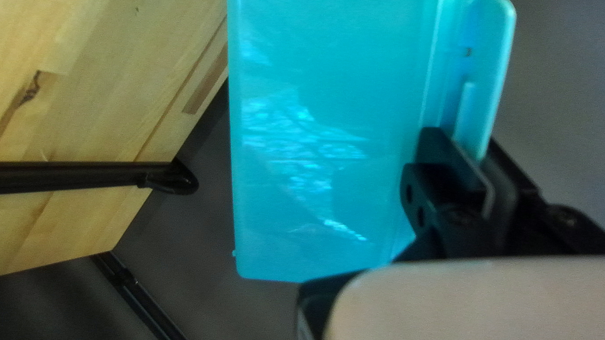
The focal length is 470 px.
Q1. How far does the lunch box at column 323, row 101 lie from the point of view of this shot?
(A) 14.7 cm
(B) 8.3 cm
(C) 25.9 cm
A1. (A) 14.7 cm

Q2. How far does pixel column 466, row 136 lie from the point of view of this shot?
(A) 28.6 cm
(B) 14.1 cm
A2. (B) 14.1 cm

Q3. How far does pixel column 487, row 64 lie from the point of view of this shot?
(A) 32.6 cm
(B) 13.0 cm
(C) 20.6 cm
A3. (B) 13.0 cm

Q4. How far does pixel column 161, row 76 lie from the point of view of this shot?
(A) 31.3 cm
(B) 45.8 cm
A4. (B) 45.8 cm

